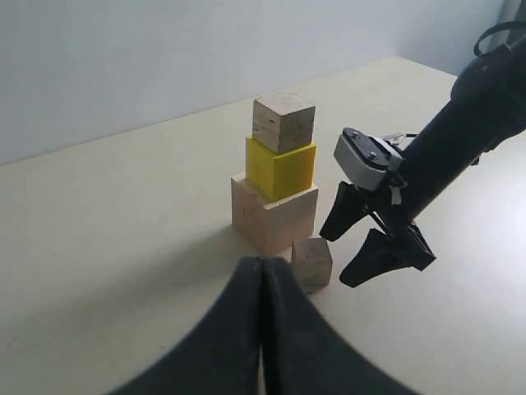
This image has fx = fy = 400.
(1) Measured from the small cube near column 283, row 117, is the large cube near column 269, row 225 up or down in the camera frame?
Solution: Down
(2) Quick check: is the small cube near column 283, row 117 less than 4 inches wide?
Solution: Yes
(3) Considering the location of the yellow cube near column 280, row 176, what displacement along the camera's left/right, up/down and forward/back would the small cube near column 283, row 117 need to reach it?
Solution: 0.1 inches to the left, 2.4 inches down, 1.6 inches forward
